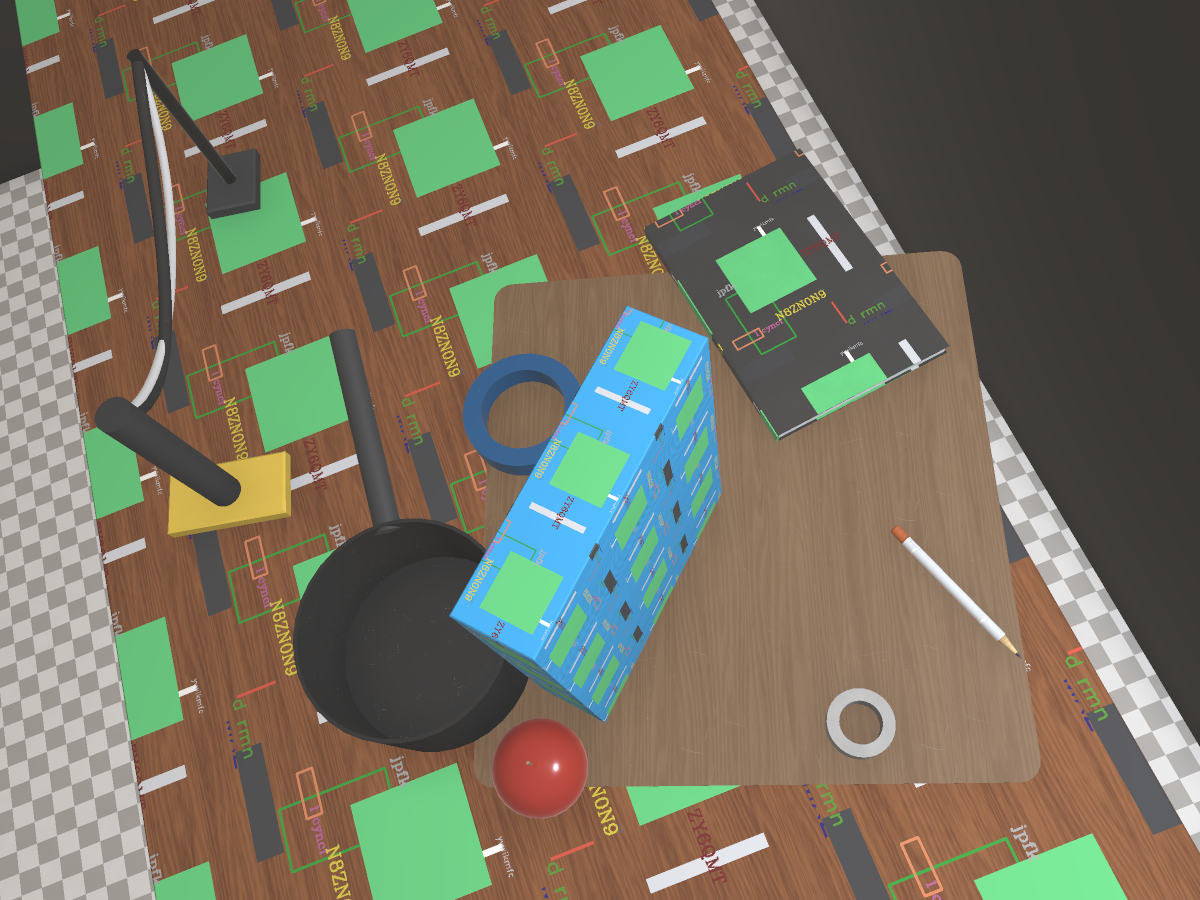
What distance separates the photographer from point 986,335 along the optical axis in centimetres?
143.2

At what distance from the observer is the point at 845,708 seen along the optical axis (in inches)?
30.22

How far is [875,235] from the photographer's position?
1633 millimetres

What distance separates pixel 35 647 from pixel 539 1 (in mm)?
1251

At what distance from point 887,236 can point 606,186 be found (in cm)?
80.1

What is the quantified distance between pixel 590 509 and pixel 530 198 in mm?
521

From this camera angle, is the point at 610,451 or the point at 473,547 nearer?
the point at 610,451

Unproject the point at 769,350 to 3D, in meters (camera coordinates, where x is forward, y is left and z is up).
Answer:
(0.876, -0.150, 0.088)

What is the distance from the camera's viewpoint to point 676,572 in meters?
0.81

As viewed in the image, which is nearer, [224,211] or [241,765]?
[241,765]

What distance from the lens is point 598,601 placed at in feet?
2.00

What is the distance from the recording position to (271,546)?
35.00 inches

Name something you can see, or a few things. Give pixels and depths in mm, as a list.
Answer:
- pen [953, 588]: 782 mm
- pot [396, 614]: 843 mm

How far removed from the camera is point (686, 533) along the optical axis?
0.78 metres

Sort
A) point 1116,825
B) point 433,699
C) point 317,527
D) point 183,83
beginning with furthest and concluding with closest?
point 183,83 > point 317,527 > point 433,699 > point 1116,825

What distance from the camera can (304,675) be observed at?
0.74 m

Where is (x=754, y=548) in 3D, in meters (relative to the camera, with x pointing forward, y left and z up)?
(0.825, -0.129, -0.082)

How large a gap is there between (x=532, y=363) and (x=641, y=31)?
41.3cm
